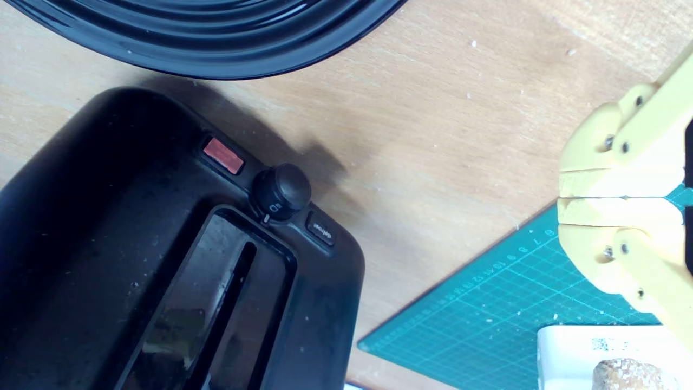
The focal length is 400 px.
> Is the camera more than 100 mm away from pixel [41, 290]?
yes
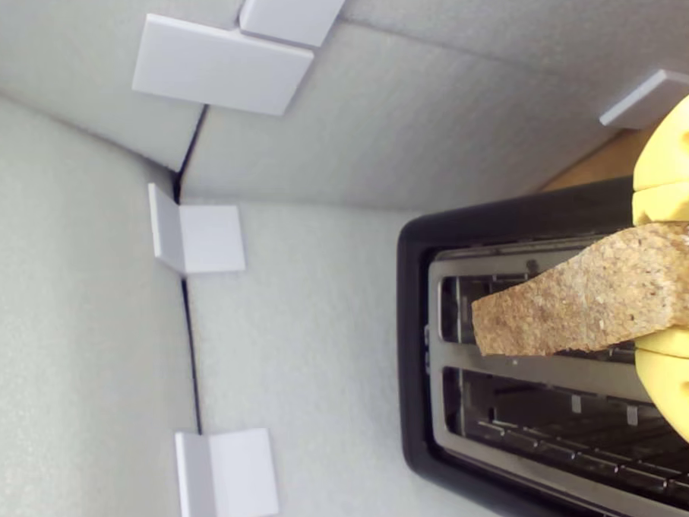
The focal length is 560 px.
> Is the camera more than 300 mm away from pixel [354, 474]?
yes
